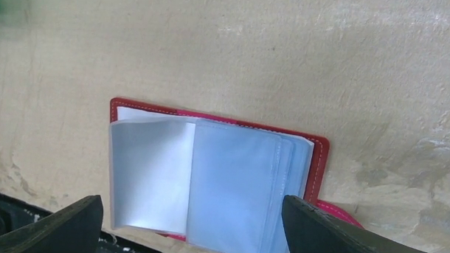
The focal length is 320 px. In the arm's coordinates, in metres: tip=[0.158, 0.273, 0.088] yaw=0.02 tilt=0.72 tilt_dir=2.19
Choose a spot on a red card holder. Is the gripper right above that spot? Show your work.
Red card holder: pixel (118, 102)
Going straight down, the gripper lands at: (240, 167)
Error right in the picture ≈ -0.098 m
Error up in the picture ≈ 0.039 m
Picture right, in the arm's axes = (cos(yaw), sin(yaw)) = (cos(0.02), sin(0.02)) = (1.000, 0.020)
Picture up, in the arm's axes = (-sin(yaw), cos(yaw)) = (-0.020, 1.000)
Move = error right · picture right + error up · picture up = -0.098 · (1.000, 0.020) + 0.039 · (-0.020, 1.000) = (-0.099, 0.037) m
New position = tip + move = (0.158, 0.273) + (-0.099, 0.037) = (0.059, 0.310) m
Length of the move = √((-0.099)² + 0.037²) = 0.106 m
Lined up (within 0.02 m)? 0.106 ≥ 0.02, so no
